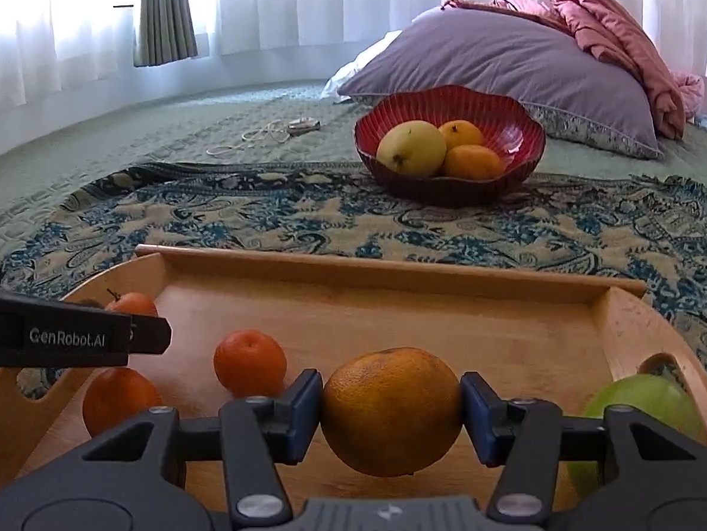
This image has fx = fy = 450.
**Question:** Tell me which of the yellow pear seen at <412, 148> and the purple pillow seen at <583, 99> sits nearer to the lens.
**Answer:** the yellow pear

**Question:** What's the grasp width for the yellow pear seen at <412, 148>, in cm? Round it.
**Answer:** 7 centimeters

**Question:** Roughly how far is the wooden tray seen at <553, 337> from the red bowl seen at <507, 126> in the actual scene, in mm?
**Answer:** 335 millimeters

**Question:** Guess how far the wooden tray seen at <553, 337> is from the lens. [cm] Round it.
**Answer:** 25 centimeters

